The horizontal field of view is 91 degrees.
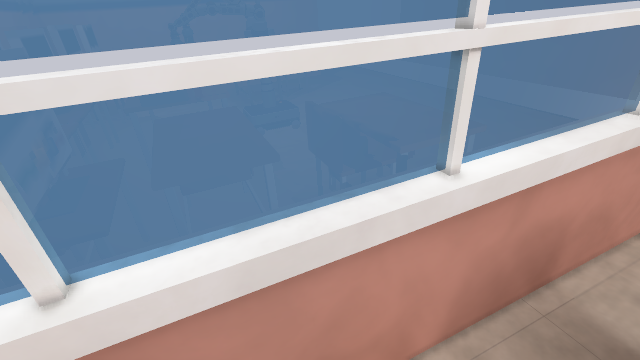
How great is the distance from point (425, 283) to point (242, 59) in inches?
39.35

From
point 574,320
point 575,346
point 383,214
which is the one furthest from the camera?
point 574,320

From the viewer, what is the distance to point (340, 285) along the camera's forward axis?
96.3 cm

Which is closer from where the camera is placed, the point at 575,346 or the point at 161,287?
the point at 161,287

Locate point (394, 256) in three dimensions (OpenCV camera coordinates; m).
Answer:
(0.242, 0.249, 1.017)

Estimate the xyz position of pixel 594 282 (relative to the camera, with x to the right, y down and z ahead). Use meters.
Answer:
(1.469, 0.549, 1.674)

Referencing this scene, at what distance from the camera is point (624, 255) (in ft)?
6.004

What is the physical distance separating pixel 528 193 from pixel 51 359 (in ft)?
4.874

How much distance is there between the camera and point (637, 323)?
57.32 inches

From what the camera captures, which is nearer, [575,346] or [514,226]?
[514,226]

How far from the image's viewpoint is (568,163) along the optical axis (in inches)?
44.81

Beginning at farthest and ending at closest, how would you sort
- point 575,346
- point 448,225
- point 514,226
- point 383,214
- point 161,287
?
point 575,346 > point 514,226 > point 448,225 > point 383,214 > point 161,287

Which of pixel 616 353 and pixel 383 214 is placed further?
pixel 616 353

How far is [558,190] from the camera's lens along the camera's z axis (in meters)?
1.298

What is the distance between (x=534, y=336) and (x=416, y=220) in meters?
1.060

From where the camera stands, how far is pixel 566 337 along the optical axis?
1417mm

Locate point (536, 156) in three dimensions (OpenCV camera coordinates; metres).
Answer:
(0.746, -0.081, 1.078)

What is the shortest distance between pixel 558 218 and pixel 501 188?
24.89 inches

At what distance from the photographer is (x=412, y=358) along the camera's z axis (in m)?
1.375

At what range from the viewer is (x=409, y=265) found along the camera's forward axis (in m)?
1.073

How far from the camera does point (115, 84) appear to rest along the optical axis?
0.519 meters

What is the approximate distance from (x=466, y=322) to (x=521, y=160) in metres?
0.833

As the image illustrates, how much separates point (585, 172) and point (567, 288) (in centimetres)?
70.6
